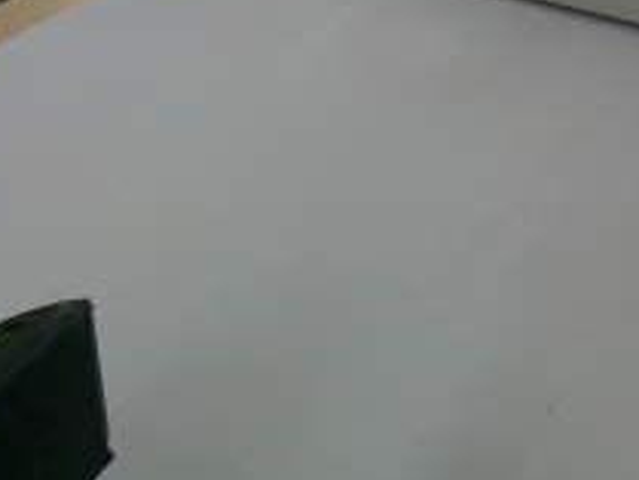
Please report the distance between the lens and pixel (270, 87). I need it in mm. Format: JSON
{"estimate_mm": 333}
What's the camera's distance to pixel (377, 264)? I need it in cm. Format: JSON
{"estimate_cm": 24.2}
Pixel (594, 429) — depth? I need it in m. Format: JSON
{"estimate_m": 0.187}
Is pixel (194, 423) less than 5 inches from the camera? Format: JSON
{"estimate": false}
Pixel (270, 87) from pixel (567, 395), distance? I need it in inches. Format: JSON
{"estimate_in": 8.2}
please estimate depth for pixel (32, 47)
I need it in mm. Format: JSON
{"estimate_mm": 377}
